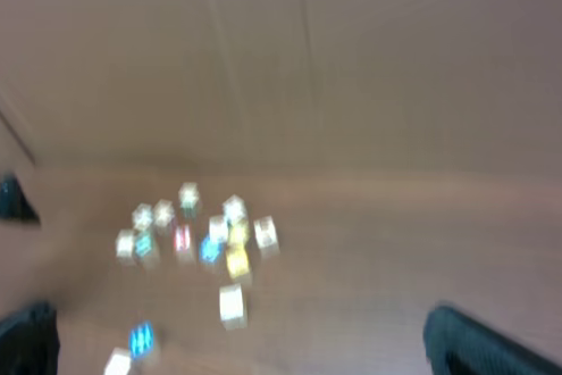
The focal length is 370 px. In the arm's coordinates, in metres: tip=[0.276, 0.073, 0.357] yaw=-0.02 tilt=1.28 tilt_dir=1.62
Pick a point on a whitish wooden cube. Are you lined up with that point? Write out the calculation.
Whitish wooden cube: at (234, 318)
Going straight down, the gripper lands: below the image
Error right in the image ≈ -0.108 m
Error up in the image ≈ 0.206 m
Image right, in the arm's axes = (cos(yaw), sin(yaw)) = (cos(-0.02), sin(-0.02)) = (1.000, -0.020)
Image up, in the arm's axes = (-sin(yaw), cos(yaw)) = (0.020, 1.000)
Move = error right × image right + error up × image up = -0.108 × (1.000, -0.020) + 0.206 × (0.020, 1.000) = (-0.104, 0.208) m
Target = tip + move = (0.276, 0.073) + (-0.104, 0.208) = (0.172, 0.281) m
Distance to move = √((-0.104)² + 0.208²) = 0.233 m
Lined up (within 0.02 m)? 0.233 ≥ 0.02, so no
